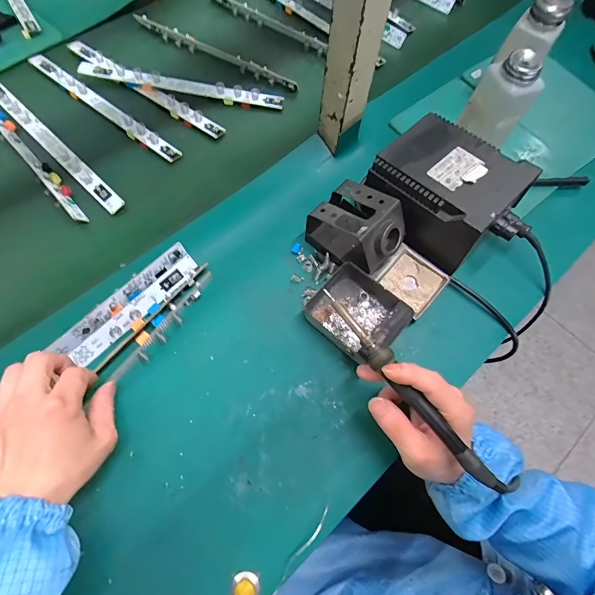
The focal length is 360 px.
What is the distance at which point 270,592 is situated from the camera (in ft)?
0.99

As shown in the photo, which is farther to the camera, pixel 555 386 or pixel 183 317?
pixel 555 386

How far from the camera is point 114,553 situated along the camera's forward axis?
0.31 m

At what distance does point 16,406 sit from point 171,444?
0.428 feet

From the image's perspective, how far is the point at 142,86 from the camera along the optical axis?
511 mm

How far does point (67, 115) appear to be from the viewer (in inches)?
19.25

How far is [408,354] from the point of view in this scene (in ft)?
1.26

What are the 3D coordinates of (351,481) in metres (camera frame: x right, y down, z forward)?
(0.051, 0.174, 0.338)

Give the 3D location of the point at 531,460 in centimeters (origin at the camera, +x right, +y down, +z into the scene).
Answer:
(67.3, 46.6, 102.8)

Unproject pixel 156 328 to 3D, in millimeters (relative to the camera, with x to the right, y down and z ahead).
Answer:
(-145, 32, 370)

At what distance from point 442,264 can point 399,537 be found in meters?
0.36

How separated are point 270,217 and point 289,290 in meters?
0.12

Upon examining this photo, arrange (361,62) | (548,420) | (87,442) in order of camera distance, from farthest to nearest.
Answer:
(548,420) → (361,62) → (87,442)

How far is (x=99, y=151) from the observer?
0.47 m

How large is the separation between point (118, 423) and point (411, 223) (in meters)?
0.37

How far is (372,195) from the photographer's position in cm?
38.2

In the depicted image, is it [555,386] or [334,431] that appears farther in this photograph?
[555,386]

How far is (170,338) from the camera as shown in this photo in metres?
0.38

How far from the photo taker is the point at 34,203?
0.44 metres

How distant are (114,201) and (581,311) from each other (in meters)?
1.31

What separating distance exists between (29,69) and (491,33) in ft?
2.10

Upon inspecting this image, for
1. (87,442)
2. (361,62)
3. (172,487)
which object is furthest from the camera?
(361,62)

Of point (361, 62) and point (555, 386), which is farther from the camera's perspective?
point (555, 386)
